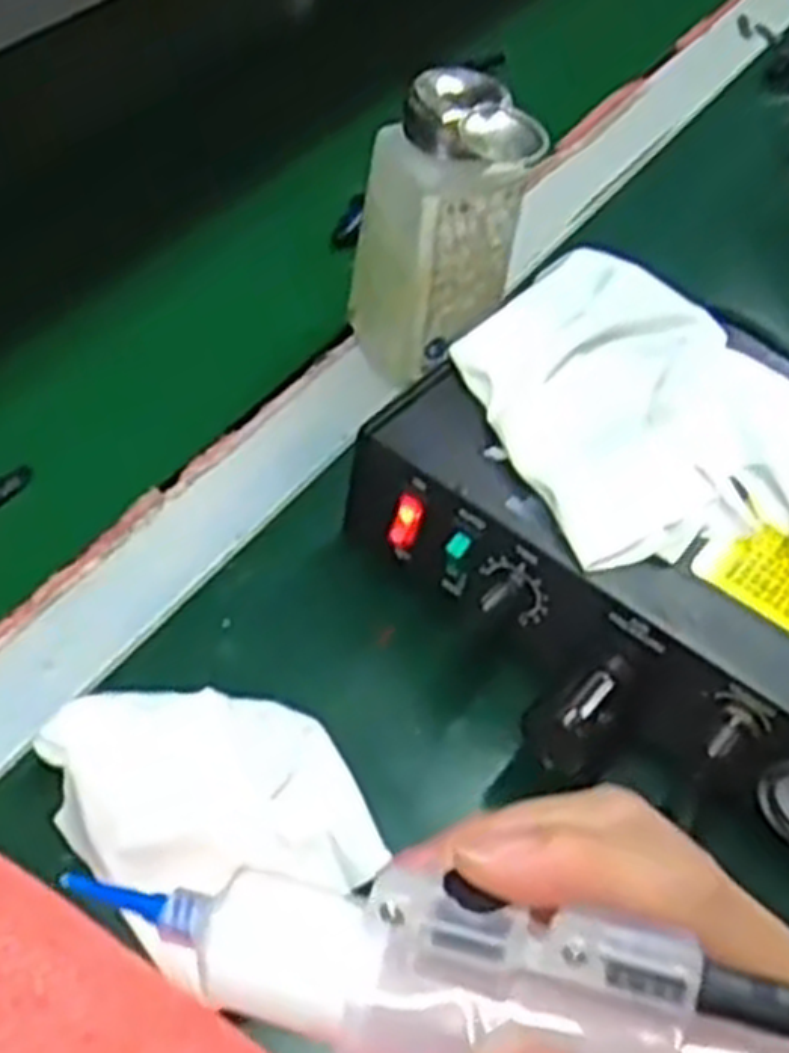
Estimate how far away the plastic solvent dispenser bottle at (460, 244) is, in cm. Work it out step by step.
Endpoints: (483, 72), (389, 380)
Real size: about 13.4 cm
Size in the image = sqrt((483 - 389)^2 + (380 - 72)^2) = 322 px
Focal length: about 1200 px
Distance from the camera = focal length * real size / size in the image = 1200 * 13.4 / 322 = 49.9 cm
